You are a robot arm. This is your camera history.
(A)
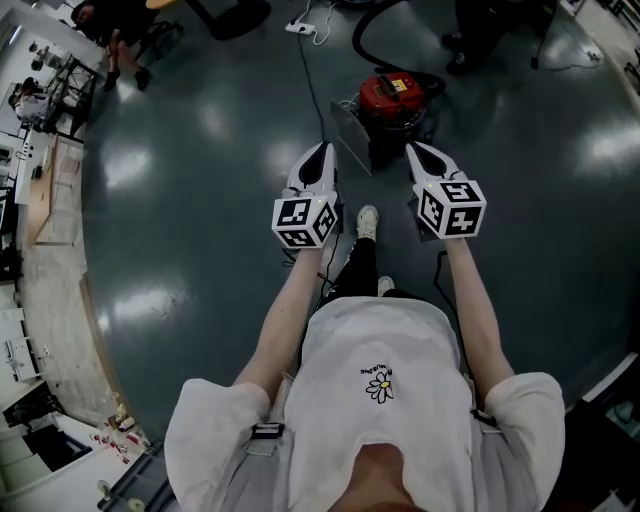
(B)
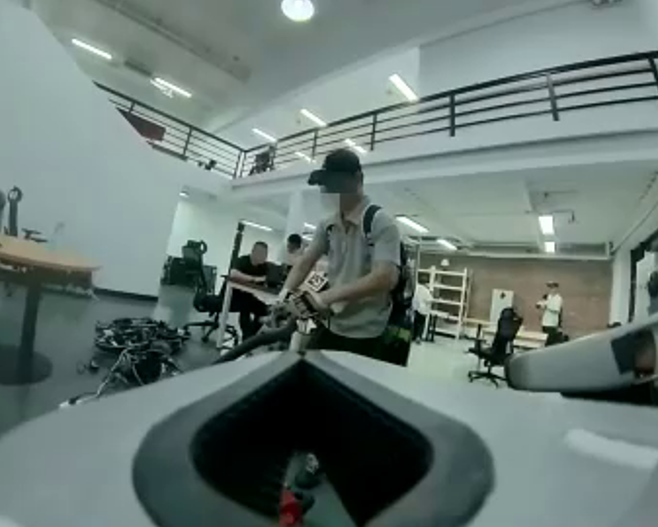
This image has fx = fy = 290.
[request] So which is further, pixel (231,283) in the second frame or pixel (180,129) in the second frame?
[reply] pixel (180,129) in the second frame
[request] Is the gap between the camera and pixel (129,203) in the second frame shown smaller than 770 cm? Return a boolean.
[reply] True
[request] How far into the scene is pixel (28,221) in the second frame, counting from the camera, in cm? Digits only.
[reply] 249
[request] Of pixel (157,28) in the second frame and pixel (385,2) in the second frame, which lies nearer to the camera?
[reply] pixel (385,2) in the second frame
